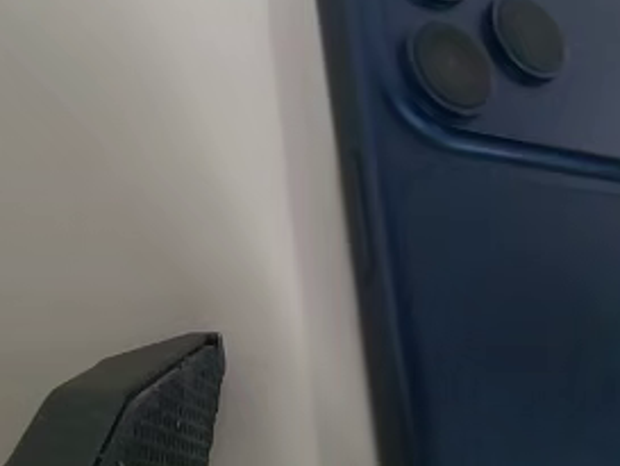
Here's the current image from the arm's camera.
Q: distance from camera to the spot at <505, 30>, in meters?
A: ~0.136 meters
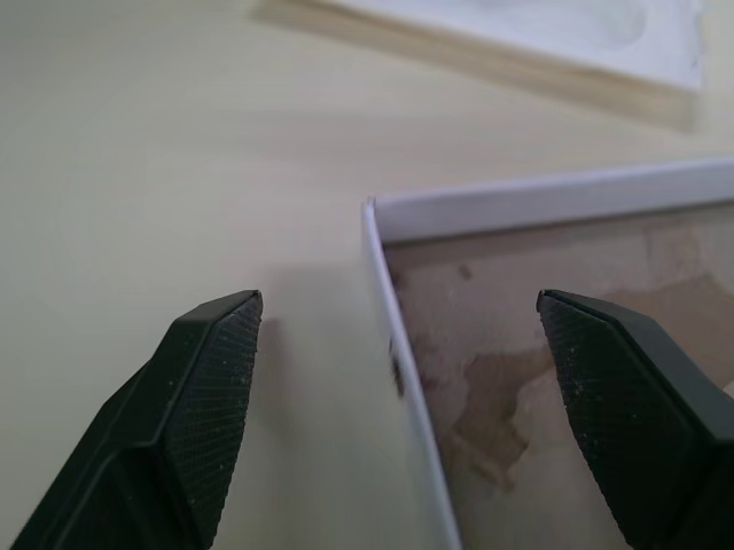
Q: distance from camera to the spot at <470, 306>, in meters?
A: ~0.111 meters
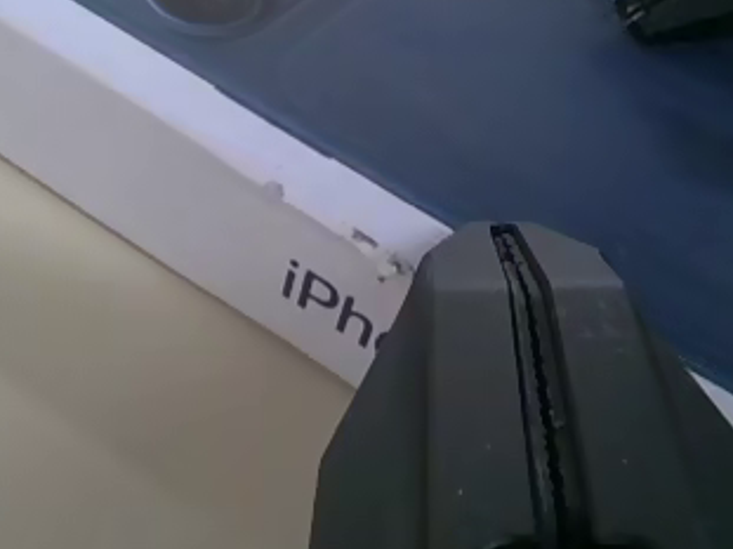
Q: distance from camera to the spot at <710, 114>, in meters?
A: ~0.138 meters
